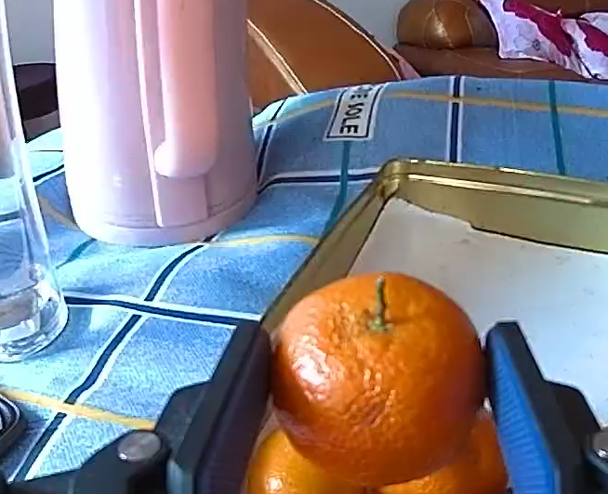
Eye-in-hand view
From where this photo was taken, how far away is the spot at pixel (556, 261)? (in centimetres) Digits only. 29.8
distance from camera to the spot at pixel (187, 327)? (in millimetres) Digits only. 275
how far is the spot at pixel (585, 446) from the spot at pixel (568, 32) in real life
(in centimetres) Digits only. 268.5
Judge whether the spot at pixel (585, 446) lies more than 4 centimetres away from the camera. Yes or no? yes
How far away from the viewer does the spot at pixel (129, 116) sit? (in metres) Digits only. 0.310
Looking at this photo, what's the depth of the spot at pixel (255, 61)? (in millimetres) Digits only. 1266
